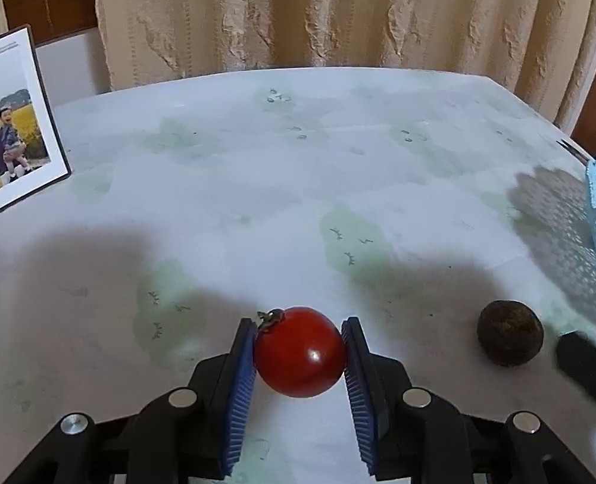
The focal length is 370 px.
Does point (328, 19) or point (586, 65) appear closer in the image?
point (328, 19)

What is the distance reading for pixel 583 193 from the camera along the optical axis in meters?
0.30

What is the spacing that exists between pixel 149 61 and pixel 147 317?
1.690 feet

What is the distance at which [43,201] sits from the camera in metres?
0.26

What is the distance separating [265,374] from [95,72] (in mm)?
673

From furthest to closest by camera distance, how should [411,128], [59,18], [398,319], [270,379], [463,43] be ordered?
[463,43]
[59,18]
[411,128]
[398,319]
[270,379]

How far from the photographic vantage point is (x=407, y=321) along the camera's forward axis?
19.9 centimetres

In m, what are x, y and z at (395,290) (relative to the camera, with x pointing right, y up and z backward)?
(0.059, -0.029, -0.214)

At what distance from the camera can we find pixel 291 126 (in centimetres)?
33.6

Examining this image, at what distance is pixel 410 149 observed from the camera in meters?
0.32

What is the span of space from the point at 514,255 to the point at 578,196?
0.16 meters

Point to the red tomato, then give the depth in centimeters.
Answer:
(300, 352), 10.3 centimeters

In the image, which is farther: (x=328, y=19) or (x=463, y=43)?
(x=463, y=43)

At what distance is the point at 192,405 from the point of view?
0.07m

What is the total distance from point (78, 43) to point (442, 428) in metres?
0.72

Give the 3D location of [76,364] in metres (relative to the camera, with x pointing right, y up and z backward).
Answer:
(-0.122, -0.068, -0.167)

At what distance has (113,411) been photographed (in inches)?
6.02

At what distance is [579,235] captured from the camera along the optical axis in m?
0.26

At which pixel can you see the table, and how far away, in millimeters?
[244, 176], 282 millimeters
